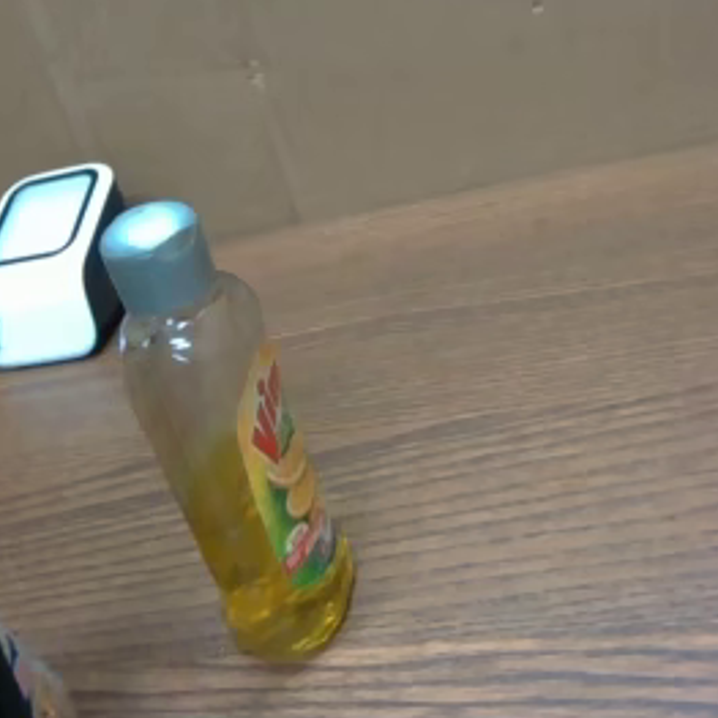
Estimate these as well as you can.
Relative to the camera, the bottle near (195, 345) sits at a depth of 0.273 m.
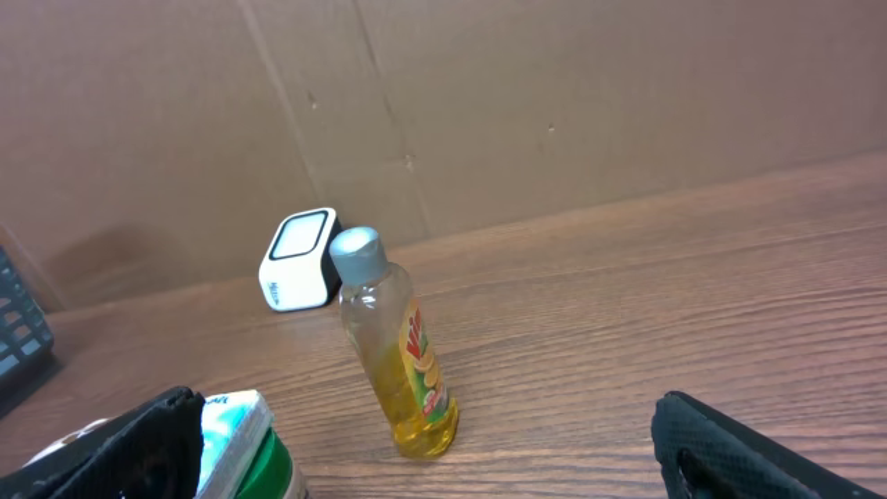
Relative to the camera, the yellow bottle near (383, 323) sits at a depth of 0.278 m.
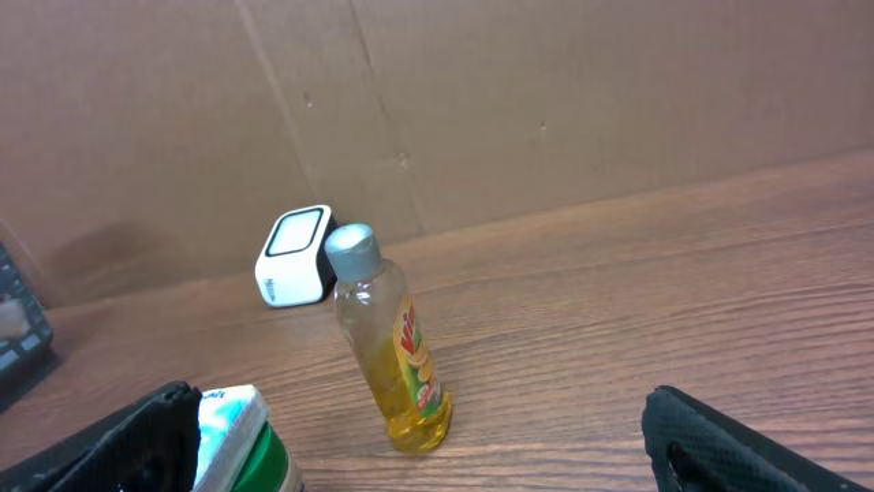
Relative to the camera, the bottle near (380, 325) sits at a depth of 0.276 m.
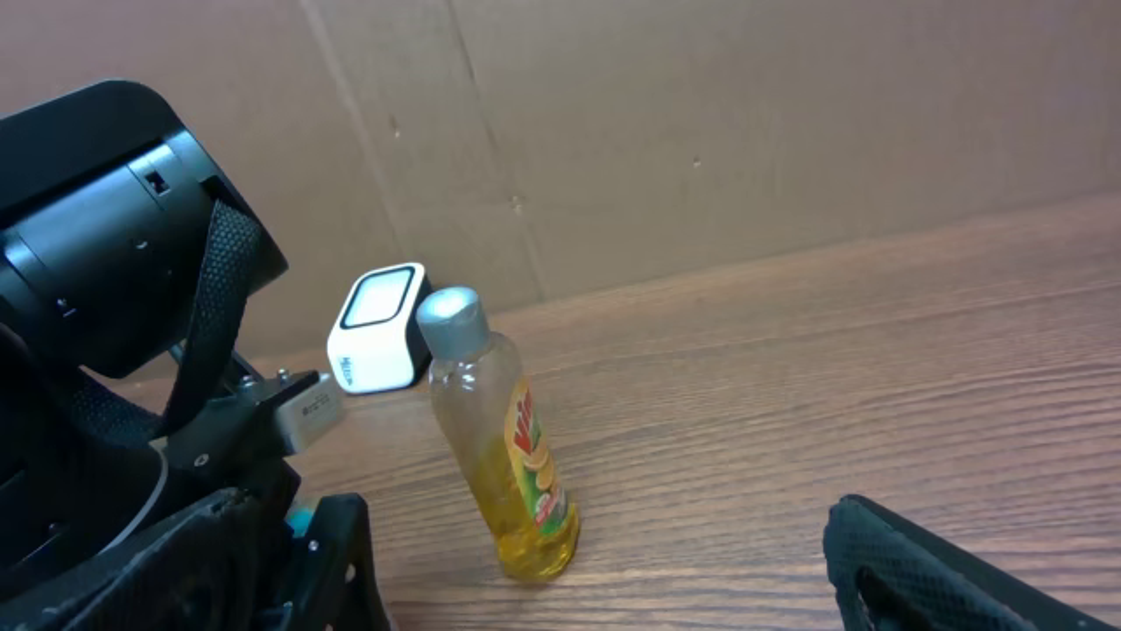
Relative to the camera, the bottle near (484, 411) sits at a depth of 0.274 m.
